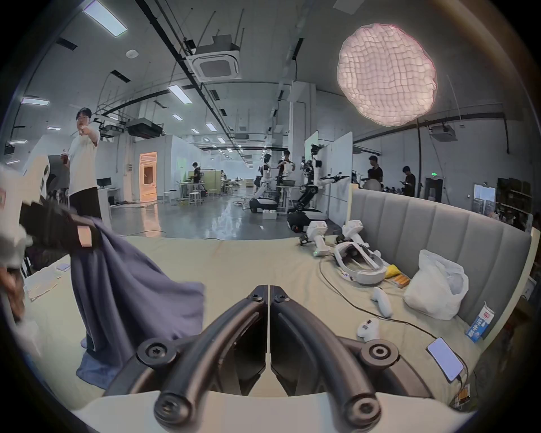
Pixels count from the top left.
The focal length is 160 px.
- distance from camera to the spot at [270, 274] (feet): 2.1
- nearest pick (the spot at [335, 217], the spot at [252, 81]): spot at [335, 217]
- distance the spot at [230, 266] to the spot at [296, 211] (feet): 6.9
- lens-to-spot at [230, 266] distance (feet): 2.2
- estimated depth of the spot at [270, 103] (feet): 19.3
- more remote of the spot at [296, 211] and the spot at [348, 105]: spot at [348, 105]
